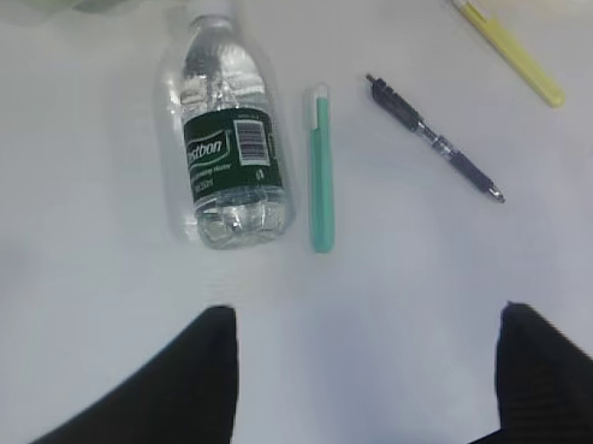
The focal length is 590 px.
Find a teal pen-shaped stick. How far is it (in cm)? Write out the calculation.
Position in the image: (321, 163)
Edges: (321, 84), (323, 253)
Apparent size = sqrt((323 - 321)^2 + (253 - 84)^2) = 169 px
Real size: about 13.1 cm
Depth = focal length * real size / apparent size = 590 * 13.1 / 169 = 45.7 cm
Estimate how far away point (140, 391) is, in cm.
8.5
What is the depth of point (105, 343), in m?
0.390
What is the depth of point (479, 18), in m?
0.501
